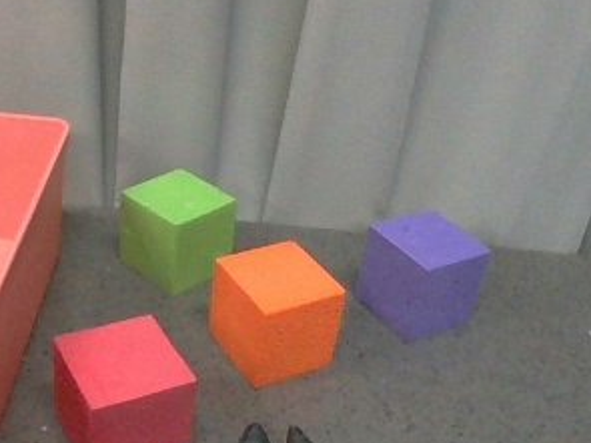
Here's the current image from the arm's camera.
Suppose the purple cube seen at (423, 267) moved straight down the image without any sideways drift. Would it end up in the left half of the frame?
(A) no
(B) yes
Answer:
(A) no
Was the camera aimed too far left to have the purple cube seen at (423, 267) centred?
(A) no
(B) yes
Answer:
(B) yes
